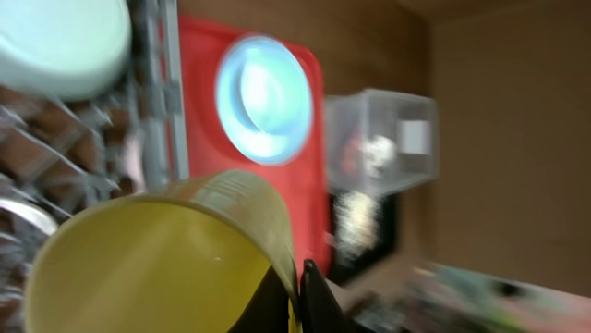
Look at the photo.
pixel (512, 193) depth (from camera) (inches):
32.4
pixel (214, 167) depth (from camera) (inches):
15.8
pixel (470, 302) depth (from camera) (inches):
78.4
